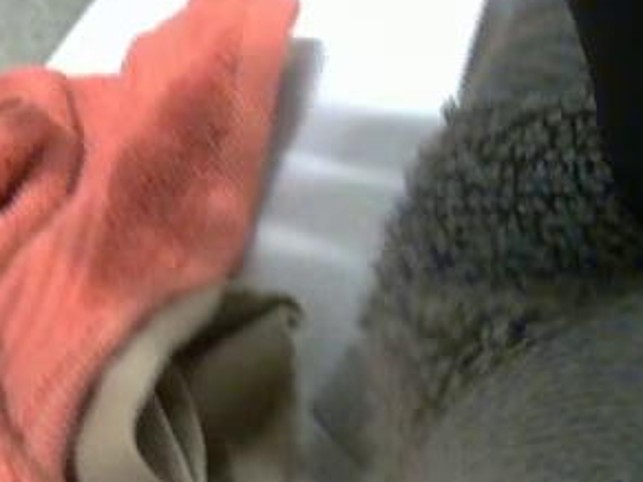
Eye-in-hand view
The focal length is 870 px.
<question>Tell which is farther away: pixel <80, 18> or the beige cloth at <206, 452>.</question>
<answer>Pixel <80, 18></answer>
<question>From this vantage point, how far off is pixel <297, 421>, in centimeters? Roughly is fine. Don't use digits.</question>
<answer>Nineteen centimetres</answer>
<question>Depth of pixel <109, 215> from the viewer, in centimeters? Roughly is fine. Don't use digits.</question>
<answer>Twenty-four centimetres</answer>
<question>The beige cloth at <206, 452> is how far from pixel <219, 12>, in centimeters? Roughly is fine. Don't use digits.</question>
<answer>Fourteen centimetres</answer>
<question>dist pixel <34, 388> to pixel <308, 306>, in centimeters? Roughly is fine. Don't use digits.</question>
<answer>Seven centimetres</answer>
